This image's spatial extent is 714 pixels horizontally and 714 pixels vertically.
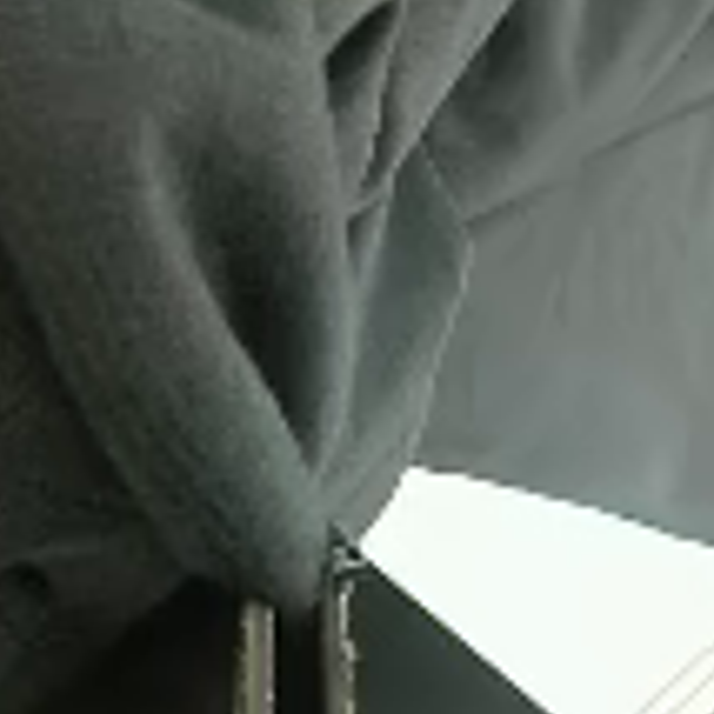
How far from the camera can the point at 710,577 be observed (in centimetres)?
56.1

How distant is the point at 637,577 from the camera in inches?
20.06

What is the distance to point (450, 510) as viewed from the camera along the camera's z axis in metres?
0.403

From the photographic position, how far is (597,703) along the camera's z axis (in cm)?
50.9

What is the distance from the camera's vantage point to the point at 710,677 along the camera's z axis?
22.31 inches

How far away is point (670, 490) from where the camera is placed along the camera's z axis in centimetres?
48.8

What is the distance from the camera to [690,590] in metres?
0.549

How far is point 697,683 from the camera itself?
0.562m
